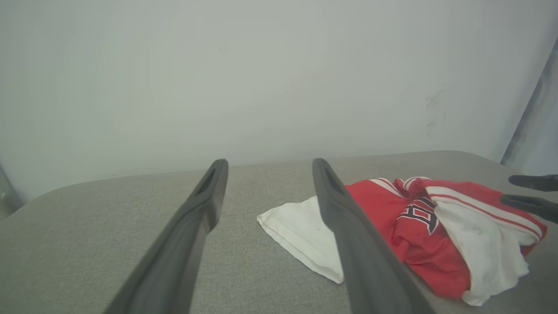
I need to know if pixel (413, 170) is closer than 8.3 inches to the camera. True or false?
False.
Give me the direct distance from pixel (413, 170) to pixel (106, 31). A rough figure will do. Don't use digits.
Thirty-one inches.
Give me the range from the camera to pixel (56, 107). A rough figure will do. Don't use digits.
Twenty-one inches.
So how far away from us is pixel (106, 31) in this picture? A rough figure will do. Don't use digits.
Nineteen inches.
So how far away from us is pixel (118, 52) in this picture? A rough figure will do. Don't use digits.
Twenty inches.
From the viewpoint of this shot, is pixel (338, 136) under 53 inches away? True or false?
True.
